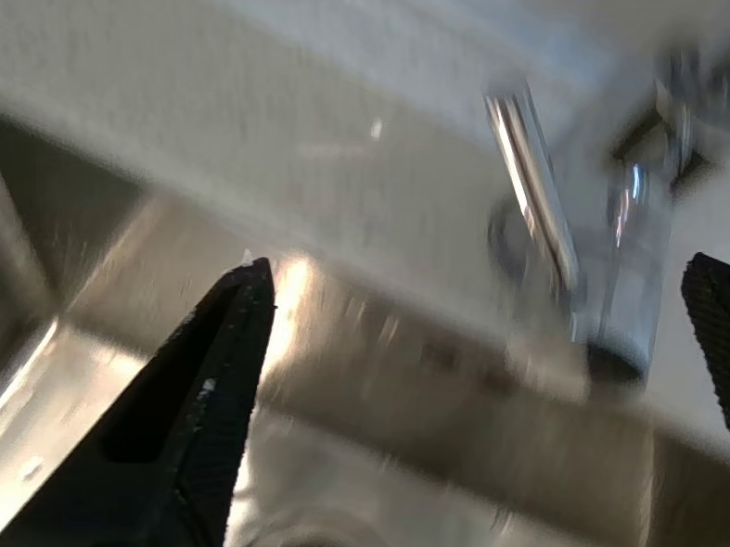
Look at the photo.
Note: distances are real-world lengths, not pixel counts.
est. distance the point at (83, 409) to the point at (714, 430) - 0.374 m.
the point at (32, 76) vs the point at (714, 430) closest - The point at (32, 76).
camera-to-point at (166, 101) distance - 0.227 m.
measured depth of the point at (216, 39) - 0.242 m.
